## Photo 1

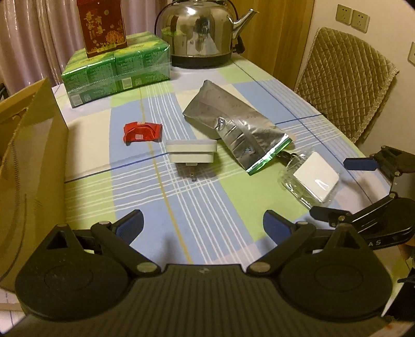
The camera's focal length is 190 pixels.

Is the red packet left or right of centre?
left
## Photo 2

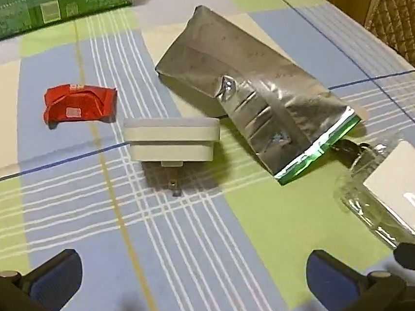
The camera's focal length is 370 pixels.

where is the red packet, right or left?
left
